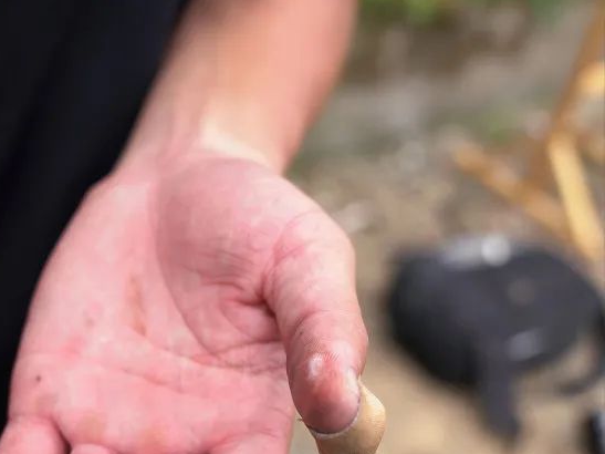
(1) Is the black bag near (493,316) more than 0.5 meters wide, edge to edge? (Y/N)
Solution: N
